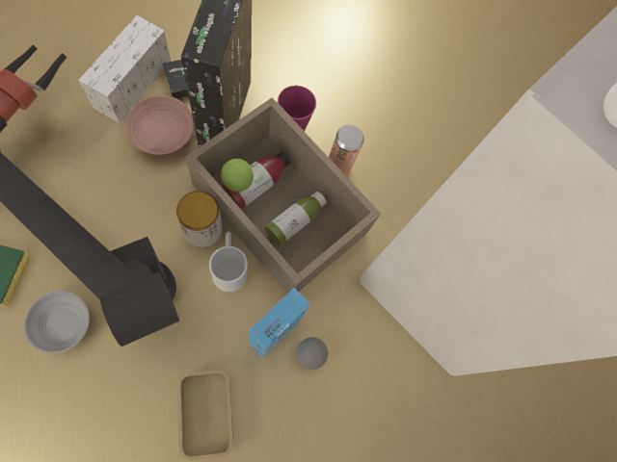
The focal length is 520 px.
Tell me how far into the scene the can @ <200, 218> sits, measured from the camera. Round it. 90 cm
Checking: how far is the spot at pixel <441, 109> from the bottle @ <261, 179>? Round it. 45 cm
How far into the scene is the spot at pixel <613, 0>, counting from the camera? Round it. 131 cm
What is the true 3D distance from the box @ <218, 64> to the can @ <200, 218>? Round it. 26 cm
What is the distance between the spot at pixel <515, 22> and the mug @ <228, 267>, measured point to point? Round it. 90 cm
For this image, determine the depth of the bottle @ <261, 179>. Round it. 99 cm
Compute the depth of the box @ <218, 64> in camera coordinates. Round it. 77 cm
